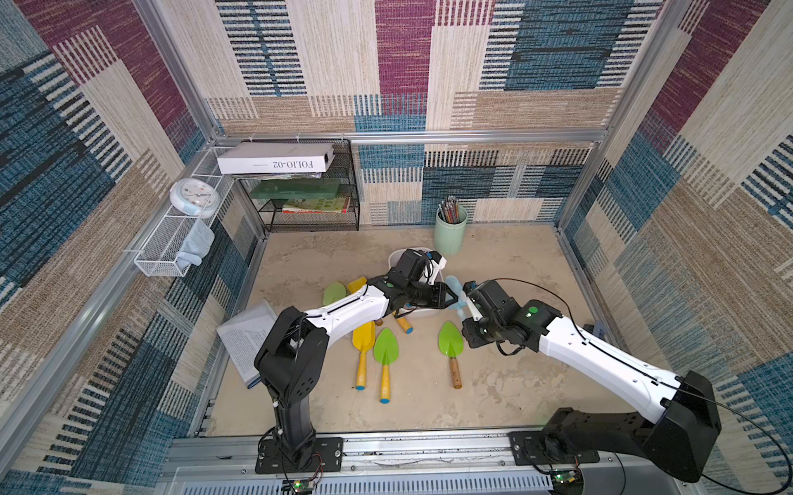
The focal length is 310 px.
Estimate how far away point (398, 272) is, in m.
0.70
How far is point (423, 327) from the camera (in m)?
0.95
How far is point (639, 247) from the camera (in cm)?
87.4
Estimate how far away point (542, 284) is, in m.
1.06
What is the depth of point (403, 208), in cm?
121.1
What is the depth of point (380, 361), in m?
0.89
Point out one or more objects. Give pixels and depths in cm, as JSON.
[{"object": "mint green pencil cup", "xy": [448, 236], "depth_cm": 108.0}, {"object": "coloured pencils bundle", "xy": [449, 207], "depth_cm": 104.7}, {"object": "green trowel yellow handle", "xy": [386, 349], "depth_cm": 91.8}, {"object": "green trowel wooden handle", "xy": [450, 342], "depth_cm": 92.4}]
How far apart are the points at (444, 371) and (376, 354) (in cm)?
19.9
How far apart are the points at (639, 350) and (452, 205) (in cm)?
68.2
